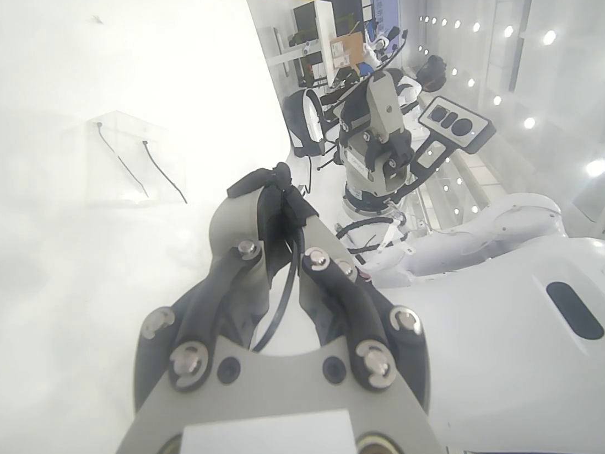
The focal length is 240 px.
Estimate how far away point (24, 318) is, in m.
0.199
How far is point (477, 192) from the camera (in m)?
4.779
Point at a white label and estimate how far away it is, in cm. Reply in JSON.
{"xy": [307, 450], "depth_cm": 4.7}
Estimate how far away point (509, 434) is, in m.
0.271
